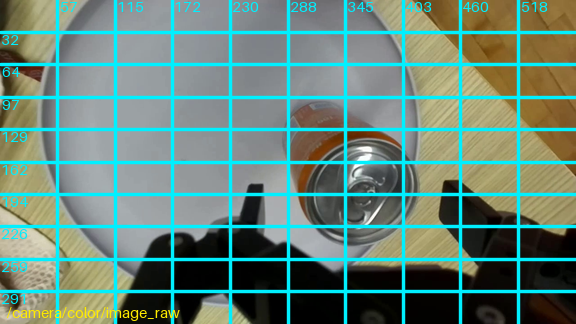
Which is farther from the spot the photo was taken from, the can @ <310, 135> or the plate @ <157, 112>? The plate
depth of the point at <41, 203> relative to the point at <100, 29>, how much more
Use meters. Approx. 0.041 m
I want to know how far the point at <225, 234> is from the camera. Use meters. Approx. 0.109 m
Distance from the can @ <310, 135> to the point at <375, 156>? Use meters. Approx. 0.039 m
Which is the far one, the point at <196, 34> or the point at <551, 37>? The point at <551, 37>
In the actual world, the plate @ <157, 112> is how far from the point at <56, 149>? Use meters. Approx. 0.073 m
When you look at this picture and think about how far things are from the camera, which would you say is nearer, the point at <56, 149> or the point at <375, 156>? The point at <375, 156>
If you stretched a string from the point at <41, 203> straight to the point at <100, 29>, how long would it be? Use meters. Approx. 0.142 m
